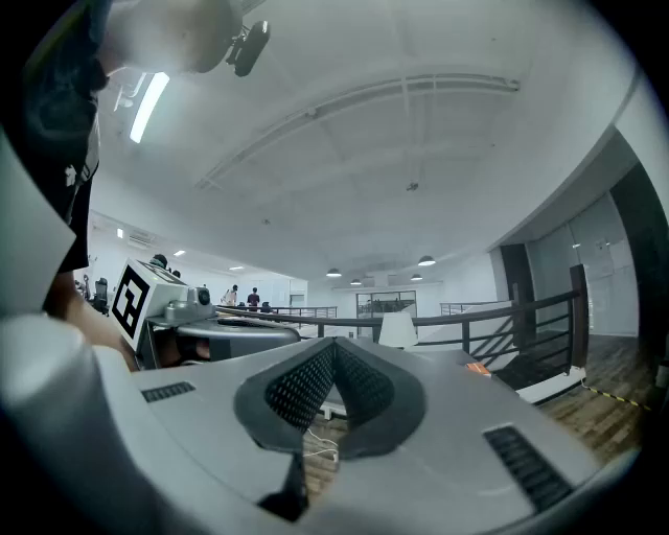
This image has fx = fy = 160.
depth of the spot at (351, 225):
4.44 m
camera-nearest of the spot at (272, 201) and the spot at (442, 178):
the spot at (442, 178)
depth of the spot at (228, 196):
3.04 m
camera range to the spot at (333, 166):
2.71 m
the spot at (388, 248) z-depth:
5.63 m
